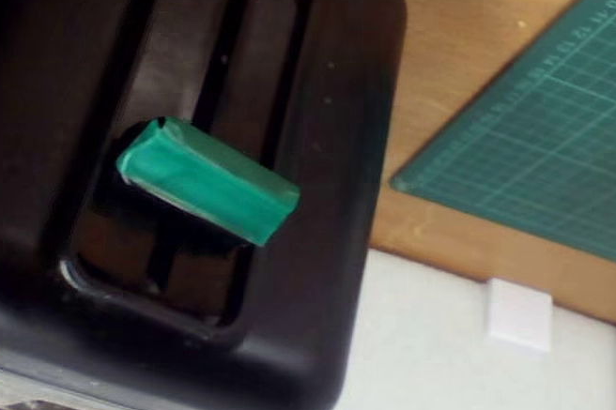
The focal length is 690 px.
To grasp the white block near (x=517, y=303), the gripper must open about 7 cm.
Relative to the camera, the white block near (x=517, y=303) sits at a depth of 75 cm.
